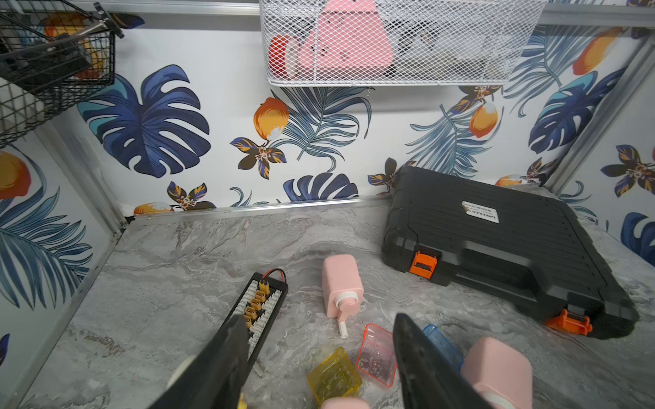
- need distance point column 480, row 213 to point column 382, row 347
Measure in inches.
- ~12.6 inches.
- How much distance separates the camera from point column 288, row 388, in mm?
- ~332 millimetres.
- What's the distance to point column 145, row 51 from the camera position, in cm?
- ~38.3 centimetres.
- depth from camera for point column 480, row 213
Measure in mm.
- ~496 millimetres.
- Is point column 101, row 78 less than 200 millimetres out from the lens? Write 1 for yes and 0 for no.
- 0
